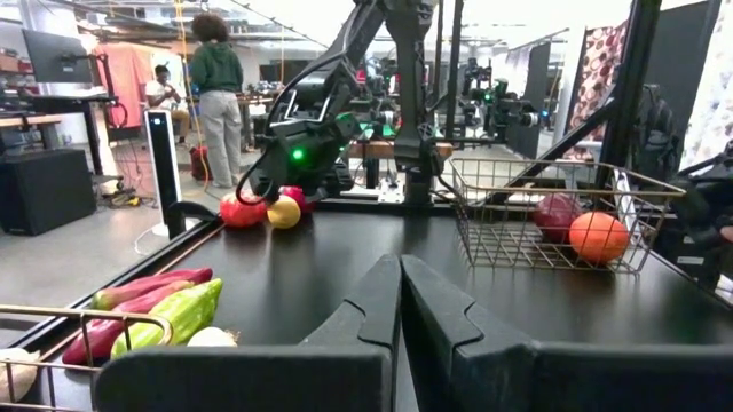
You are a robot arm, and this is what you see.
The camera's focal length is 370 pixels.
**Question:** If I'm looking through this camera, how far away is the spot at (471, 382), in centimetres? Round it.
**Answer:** 5

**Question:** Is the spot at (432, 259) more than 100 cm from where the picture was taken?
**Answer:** No

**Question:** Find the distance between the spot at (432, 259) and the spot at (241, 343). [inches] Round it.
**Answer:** 12

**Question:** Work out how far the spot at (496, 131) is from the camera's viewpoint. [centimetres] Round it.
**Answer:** 195

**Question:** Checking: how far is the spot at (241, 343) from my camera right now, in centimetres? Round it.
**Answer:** 37

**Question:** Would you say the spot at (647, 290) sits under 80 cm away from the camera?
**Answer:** Yes

